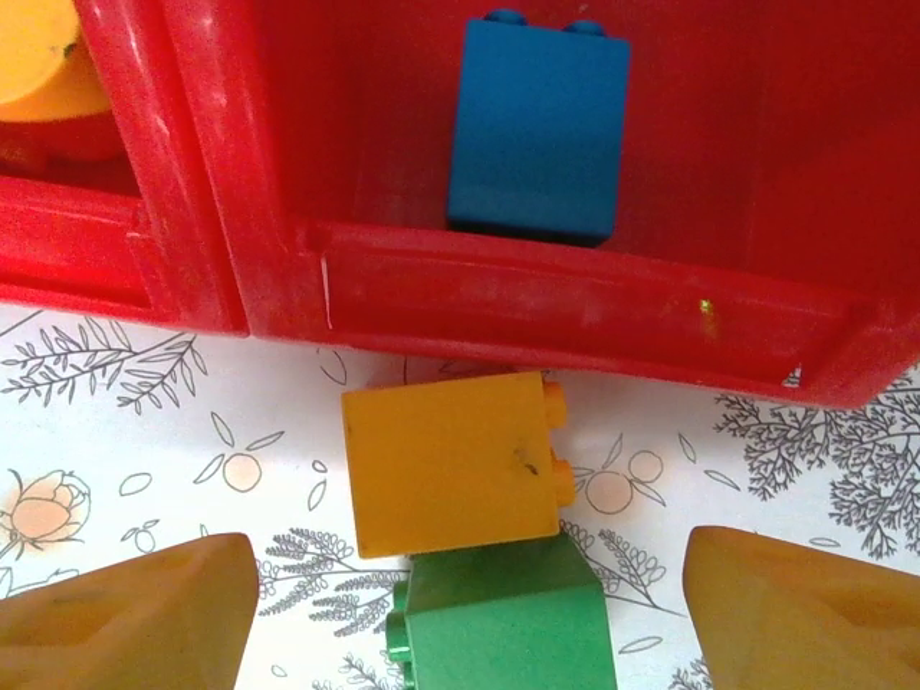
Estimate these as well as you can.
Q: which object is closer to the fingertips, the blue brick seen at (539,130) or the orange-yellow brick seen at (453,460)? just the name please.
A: orange-yellow brick
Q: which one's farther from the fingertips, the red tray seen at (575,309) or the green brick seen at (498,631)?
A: red tray
